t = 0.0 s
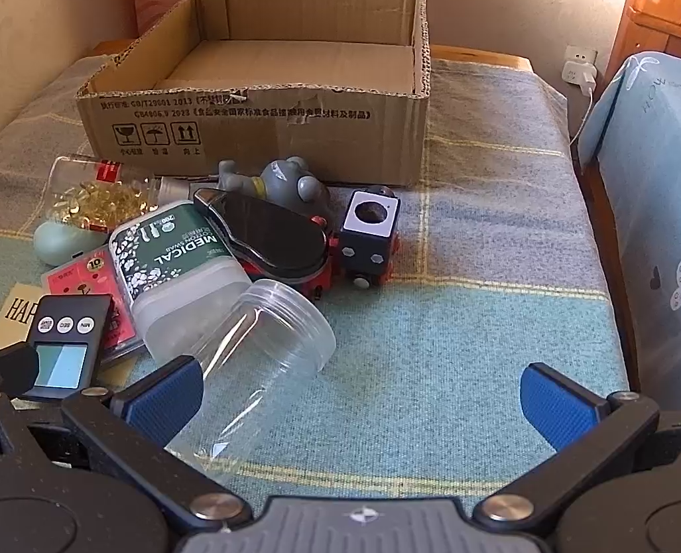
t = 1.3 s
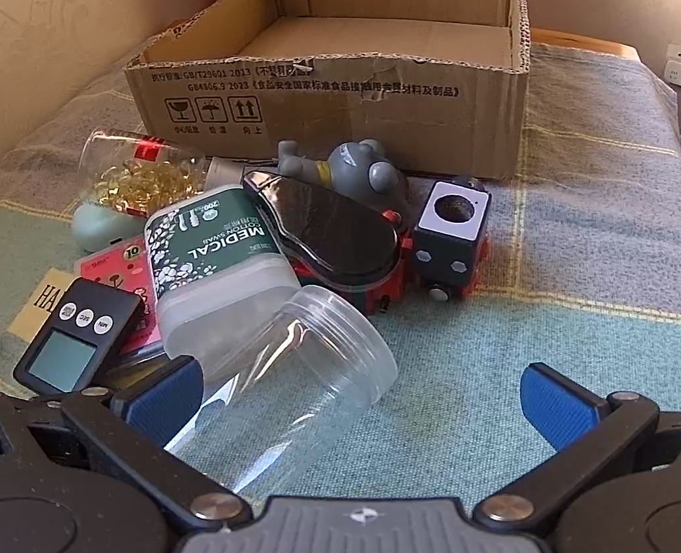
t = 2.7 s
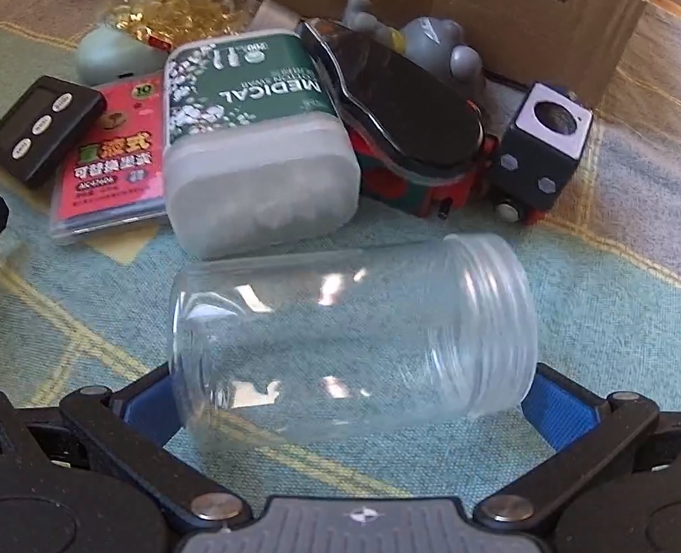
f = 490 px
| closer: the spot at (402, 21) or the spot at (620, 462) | The spot at (620, 462) |
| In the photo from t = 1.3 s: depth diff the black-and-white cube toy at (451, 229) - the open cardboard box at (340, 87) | -6.0cm |
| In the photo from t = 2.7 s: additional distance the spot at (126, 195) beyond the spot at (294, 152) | 2.9cm |
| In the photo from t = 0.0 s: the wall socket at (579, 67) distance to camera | 107.3cm |
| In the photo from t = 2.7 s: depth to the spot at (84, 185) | 17.8cm |
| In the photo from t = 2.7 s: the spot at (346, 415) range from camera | 12.2cm |
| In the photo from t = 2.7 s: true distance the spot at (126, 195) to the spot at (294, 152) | 7.5cm |
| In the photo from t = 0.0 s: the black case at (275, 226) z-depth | 26.4cm |
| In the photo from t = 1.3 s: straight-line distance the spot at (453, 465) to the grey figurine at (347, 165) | 15.2cm |
